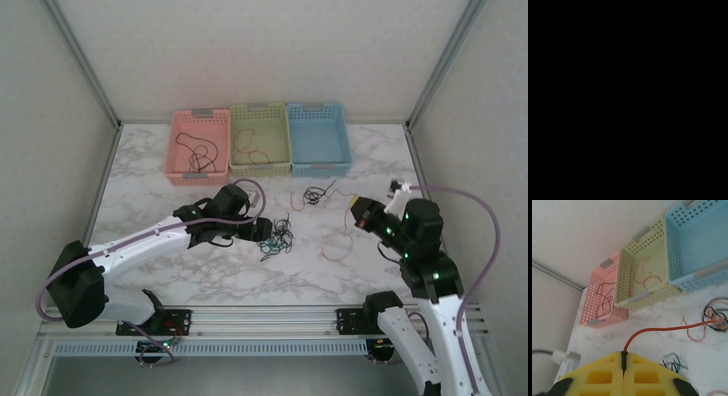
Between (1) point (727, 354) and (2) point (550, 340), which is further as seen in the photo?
(2) point (550, 340)

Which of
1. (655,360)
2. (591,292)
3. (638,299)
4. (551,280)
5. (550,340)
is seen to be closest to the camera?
(655,360)

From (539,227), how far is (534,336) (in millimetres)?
508

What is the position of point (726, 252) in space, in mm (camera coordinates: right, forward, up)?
(244, 419, 116)

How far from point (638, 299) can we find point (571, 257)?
1.654 ft

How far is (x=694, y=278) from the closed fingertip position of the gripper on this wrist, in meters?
0.324

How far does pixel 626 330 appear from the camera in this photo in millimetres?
559

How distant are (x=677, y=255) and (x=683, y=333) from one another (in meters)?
0.235

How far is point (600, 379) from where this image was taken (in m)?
0.072

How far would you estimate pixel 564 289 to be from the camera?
0.966m

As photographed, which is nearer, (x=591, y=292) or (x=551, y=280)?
(x=591, y=292)

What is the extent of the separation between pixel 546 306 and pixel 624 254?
524 millimetres

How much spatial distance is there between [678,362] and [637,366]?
1.161ft

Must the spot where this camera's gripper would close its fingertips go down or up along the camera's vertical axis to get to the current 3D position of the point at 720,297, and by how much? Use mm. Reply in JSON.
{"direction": "up", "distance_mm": 38}

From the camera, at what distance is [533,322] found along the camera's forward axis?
784 millimetres

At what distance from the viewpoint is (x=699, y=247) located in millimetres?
487

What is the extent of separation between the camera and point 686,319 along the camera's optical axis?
42.0cm

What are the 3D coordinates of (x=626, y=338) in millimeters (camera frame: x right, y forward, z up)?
(-14, 544, -136)

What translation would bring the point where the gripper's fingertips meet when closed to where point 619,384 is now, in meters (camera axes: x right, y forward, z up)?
(0.000, -0.033, 0.004)

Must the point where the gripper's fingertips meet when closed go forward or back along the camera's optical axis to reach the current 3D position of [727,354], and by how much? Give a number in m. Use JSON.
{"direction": "forward", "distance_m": 0.232}

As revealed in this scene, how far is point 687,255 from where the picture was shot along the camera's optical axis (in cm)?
50.4

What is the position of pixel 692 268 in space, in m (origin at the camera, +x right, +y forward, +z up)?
(0.179, 0.470, 0.085)

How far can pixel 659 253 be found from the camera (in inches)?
23.71

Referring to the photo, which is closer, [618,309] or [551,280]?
[618,309]

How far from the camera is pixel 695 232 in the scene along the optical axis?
0.521 metres

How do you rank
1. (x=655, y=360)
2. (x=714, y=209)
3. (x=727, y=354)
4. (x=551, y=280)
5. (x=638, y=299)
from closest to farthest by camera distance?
1. (x=727, y=354)
2. (x=655, y=360)
3. (x=638, y=299)
4. (x=714, y=209)
5. (x=551, y=280)

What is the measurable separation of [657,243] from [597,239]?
25.4cm
